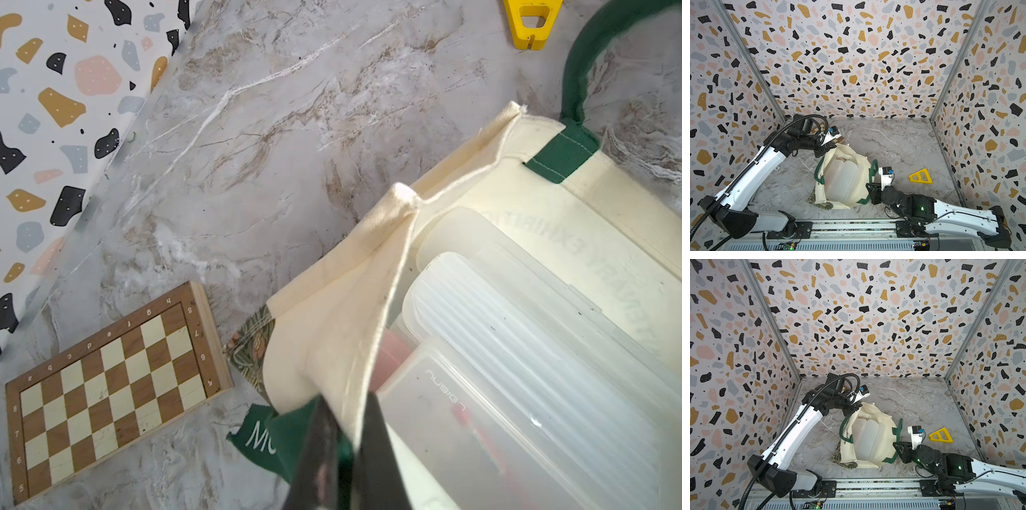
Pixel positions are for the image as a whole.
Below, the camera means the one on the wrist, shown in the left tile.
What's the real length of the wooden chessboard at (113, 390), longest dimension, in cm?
23.8 cm

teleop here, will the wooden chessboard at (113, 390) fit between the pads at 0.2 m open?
yes

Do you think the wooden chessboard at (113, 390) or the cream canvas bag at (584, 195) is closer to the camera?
the cream canvas bag

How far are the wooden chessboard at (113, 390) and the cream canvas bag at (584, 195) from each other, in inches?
18.6 in

